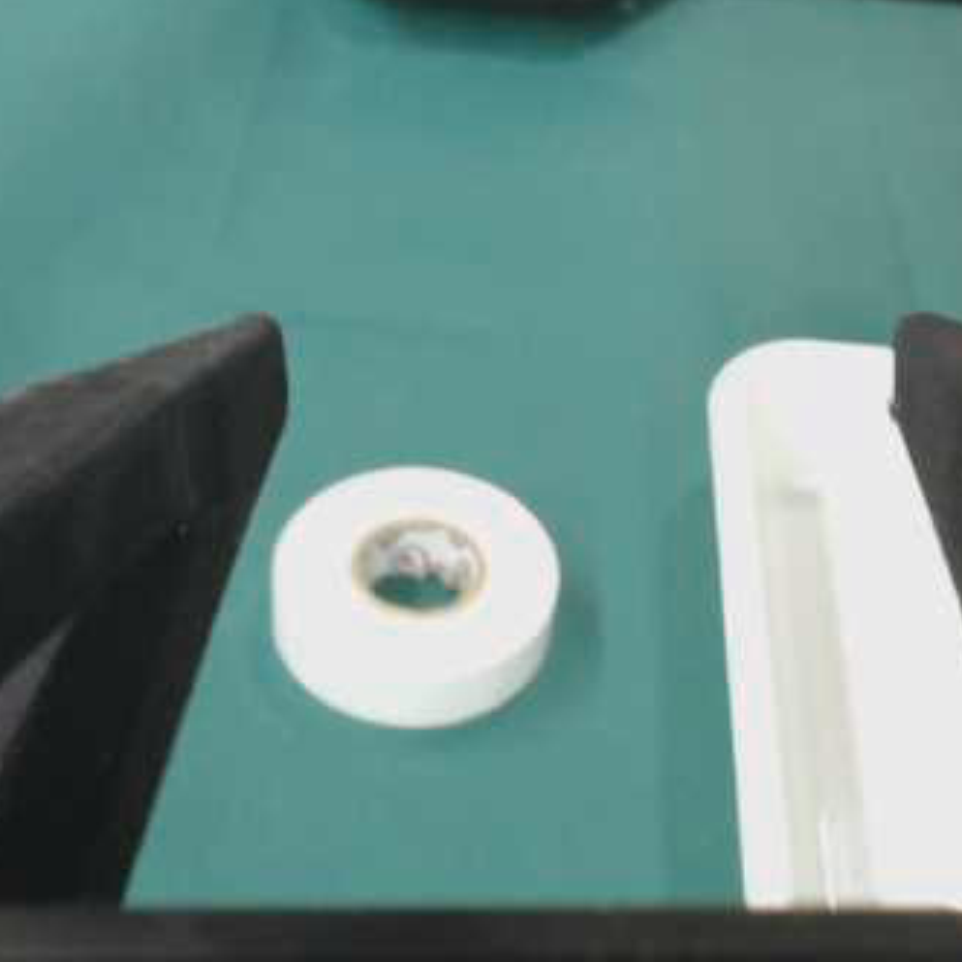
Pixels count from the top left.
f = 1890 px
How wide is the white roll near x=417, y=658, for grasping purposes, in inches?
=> 2.9 inches
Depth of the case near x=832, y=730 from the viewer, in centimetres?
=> 48.4 centimetres
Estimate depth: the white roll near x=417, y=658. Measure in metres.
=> 0.467 metres
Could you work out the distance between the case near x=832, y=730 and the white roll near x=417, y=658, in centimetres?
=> 10.8 centimetres
